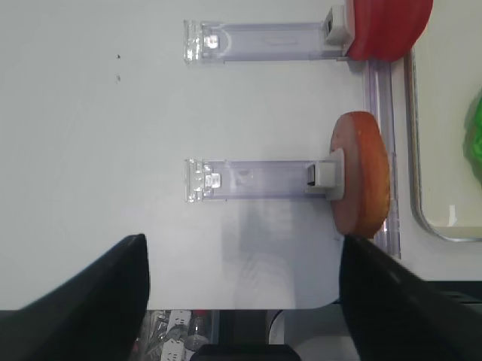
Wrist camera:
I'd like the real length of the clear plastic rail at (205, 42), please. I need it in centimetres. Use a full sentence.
Physically, the clear plastic rail at (205, 42) is about 13.1 cm in length.
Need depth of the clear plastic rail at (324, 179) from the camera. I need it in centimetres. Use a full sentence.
Along the camera's viewing axis, the clear plastic rail at (324, 179) is 29.0 cm out.
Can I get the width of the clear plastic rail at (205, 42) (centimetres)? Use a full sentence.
The width of the clear plastic rail at (205, 42) is 3.4 cm.
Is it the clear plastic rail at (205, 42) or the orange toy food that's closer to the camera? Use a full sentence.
In this photo, of the clear plastic rail at (205, 42) and the orange toy food, the one closer to the camera is the orange toy food.
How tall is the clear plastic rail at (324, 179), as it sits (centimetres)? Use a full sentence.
In this pose, the height of the clear plastic rail at (324, 179) is 4.9 cm.
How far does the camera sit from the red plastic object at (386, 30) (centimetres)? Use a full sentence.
Seen from the camera, the red plastic object at (386, 30) lies at a depth of 27.5 cm.
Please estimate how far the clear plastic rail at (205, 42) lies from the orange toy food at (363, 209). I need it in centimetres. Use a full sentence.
The actual distance between the clear plastic rail at (205, 42) and the orange toy food at (363, 209) is close to 21.1 cm.
